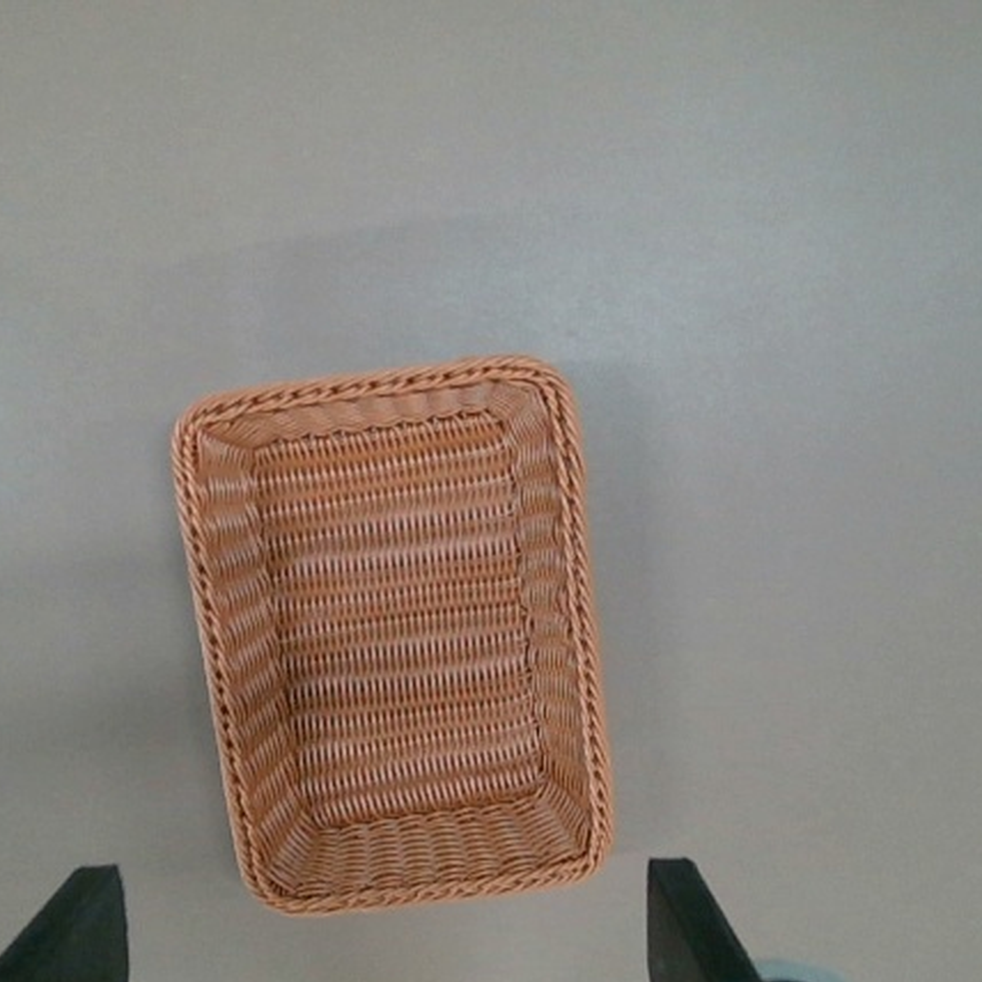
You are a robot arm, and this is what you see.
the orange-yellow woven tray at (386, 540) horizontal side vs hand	left
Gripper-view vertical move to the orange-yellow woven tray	up
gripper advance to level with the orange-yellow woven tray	43.7 cm
